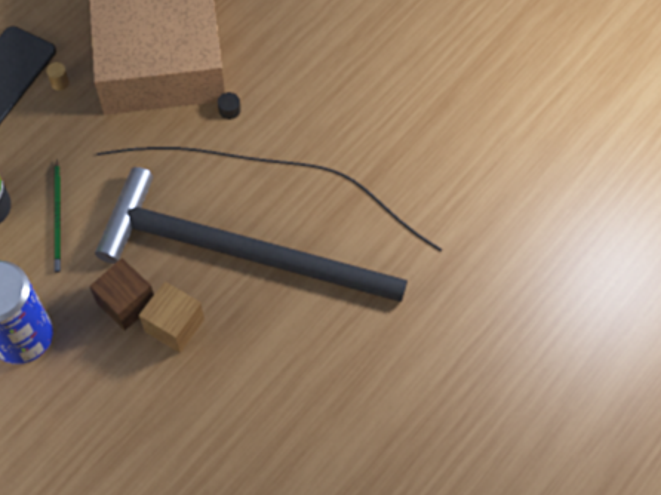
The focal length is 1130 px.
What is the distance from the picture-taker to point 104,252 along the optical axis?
3.969ft

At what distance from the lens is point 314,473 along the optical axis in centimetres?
113.2

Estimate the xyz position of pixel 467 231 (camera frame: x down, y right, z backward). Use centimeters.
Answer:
(-1.7, 15.2, -125.6)

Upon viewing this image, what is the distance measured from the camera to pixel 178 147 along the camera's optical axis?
129.6 cm

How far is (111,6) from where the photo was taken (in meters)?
1.304

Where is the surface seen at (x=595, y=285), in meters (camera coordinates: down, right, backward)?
(0.041, 0.287, -1.230)

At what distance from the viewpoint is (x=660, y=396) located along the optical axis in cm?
117.4

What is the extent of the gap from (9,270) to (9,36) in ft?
1.283

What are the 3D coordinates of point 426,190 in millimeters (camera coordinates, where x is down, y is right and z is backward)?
(-65, 108, -1279)

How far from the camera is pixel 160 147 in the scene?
1.295 m

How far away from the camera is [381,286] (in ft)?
3.933

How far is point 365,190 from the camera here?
4.182ft

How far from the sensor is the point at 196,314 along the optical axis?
3.840 ft
